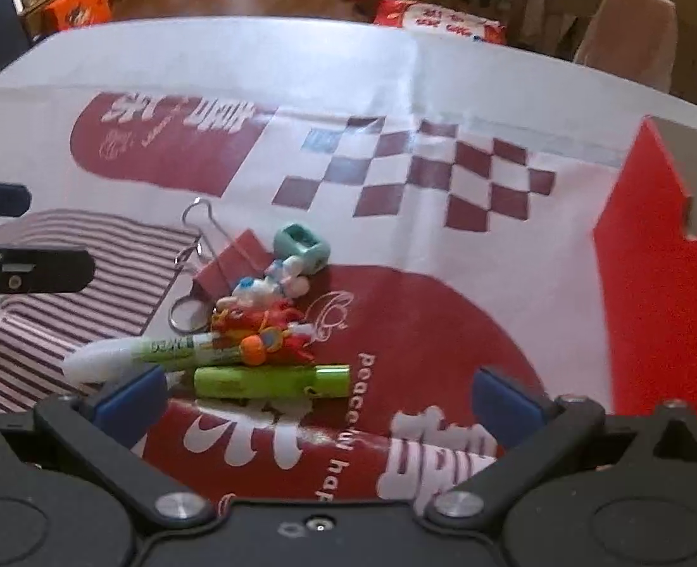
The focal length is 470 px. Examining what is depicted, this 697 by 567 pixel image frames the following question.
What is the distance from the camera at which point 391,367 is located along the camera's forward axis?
0.827 feet

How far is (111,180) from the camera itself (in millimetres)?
345

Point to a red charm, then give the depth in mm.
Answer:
(262,327), 237 mm

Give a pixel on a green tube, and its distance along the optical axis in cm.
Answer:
[271, 382], 23.1 cm

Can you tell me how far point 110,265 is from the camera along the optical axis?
29.4 cm

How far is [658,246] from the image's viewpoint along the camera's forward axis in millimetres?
215

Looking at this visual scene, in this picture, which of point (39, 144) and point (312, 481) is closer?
point (312, 481)

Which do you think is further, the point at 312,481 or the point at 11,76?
the point at 11,76

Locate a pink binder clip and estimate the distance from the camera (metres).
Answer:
(225, 263), 0.269 metres

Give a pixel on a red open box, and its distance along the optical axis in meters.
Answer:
(666, 296), 0.199 meters

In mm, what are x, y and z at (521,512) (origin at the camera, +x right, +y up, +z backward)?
(23, -30, -53)

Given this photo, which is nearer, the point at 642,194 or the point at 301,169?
the point at 642,194

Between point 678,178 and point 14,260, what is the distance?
0.304 metres

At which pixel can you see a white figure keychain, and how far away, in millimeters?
(267, 284), 260 millimeters

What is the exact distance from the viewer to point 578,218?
32.9 cm

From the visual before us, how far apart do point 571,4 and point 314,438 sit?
0.883 meters

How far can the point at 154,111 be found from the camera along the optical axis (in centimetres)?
40.5

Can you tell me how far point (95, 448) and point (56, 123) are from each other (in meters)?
0.467

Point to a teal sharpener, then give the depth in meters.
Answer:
(303, 246), 0.288 meters

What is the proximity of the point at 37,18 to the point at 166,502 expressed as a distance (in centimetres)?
278.9

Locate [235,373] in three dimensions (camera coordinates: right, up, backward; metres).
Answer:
(-0.057, -0.046, -0.232)

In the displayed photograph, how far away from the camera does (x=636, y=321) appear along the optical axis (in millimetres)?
231

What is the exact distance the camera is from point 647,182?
0.770ft
